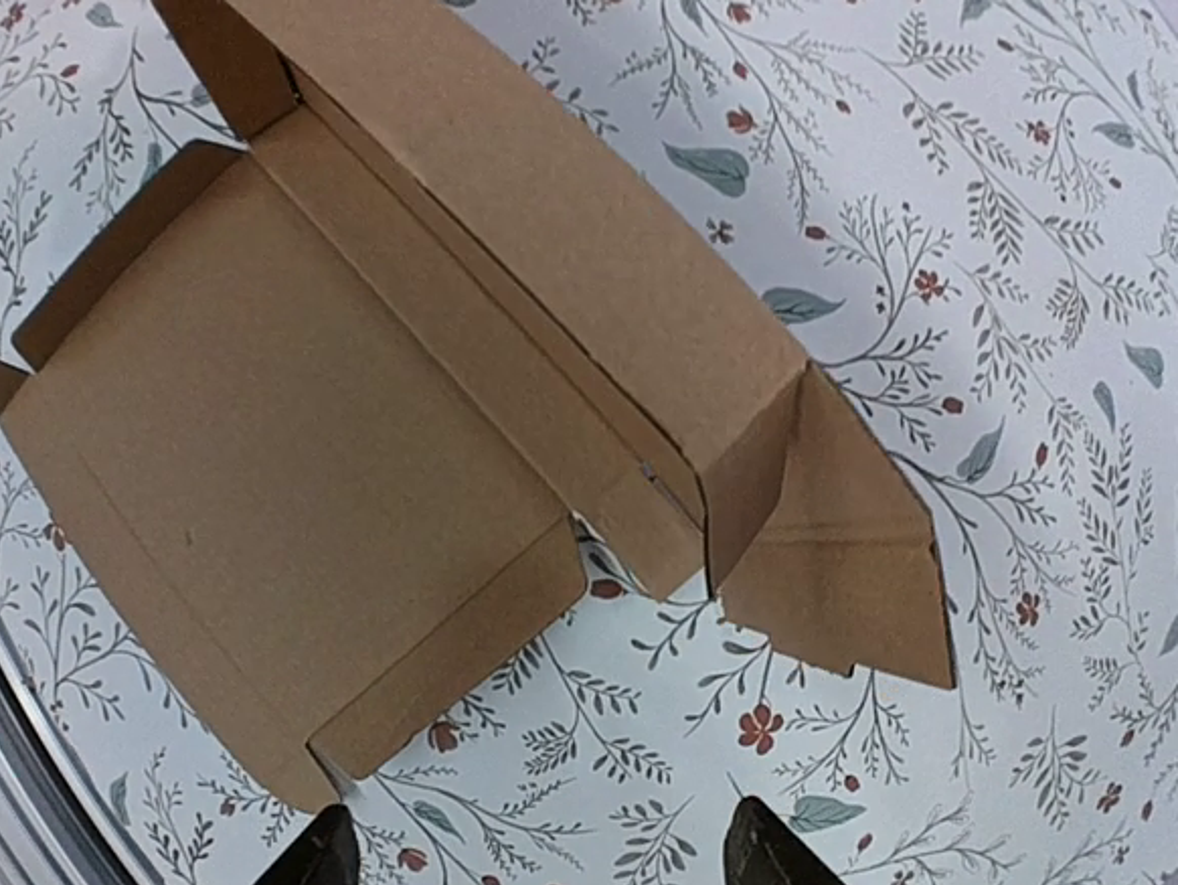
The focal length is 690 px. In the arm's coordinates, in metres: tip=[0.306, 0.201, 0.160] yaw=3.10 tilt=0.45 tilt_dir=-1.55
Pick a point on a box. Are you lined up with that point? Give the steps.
Box: pixel (343, 369)
Spot straight below the gripper: (550, 642)
Offset right in the picture ≈ -0.070 m
Offset up in the picture ≈ 0.096 m
Picture right, in the arm's axes = (cos(yaw), sin(yaw)) = (cos(3.10), sin(3.10)) = (-0.999, 0.042)
Picture up, in the arm's axes = (-sin(yaw), cos(yaw)) = (-0.042, -0.999)
Move = offset right × picture right + offset up × picture up = -0.070 × (-0.999, 0.042) + 0.096 × (-0.042, -0.999) = (0.066, -0.099) m
Goal = tip + move = (0.306, 0.201) + (0.066, -0.099) = (0.372, 0.102) m
Distance to move = √(0.066² + (-0.099)²) = 0.119 m
Lined up (within 0.02 m)? 0.119 ≥ 0.02, so no
